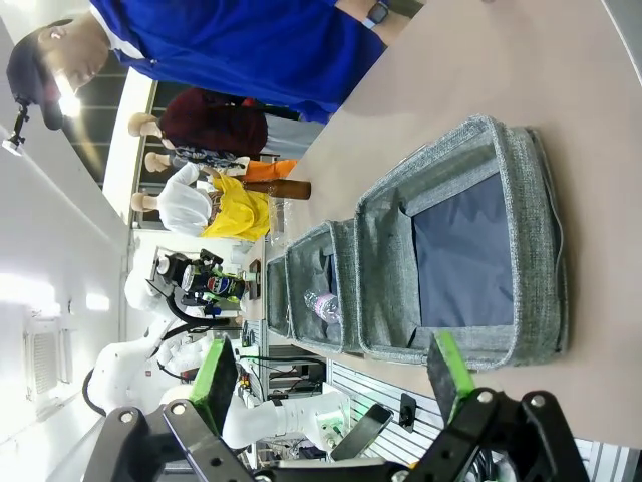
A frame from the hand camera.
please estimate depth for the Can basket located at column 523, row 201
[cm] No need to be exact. Approximately 26 cm.
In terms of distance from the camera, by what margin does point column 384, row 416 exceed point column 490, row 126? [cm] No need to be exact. Around 42 cm, I think.
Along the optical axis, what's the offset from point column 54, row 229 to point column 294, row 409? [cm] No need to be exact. -169 cm, approximately.
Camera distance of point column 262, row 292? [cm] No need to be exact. Looks like 247 cm.
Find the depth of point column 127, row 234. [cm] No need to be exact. Point column 127, row 234 sits about 543 cm away.
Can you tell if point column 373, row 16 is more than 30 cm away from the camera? Yes
